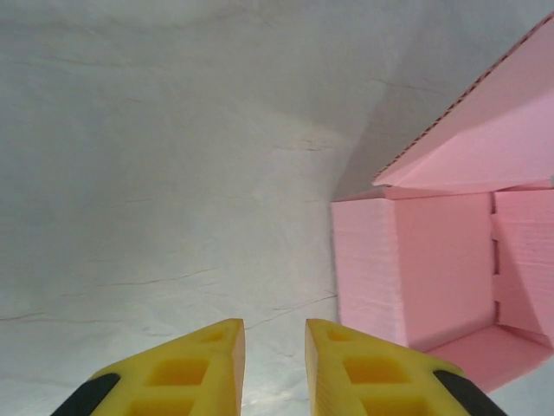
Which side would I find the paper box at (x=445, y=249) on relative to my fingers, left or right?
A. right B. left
A

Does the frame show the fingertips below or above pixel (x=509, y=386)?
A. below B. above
B

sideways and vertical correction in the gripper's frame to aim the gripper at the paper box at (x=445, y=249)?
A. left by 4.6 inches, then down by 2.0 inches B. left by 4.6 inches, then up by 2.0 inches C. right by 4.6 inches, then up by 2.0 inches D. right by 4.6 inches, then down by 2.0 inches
D

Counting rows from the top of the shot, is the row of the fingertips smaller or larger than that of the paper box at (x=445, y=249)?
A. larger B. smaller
A

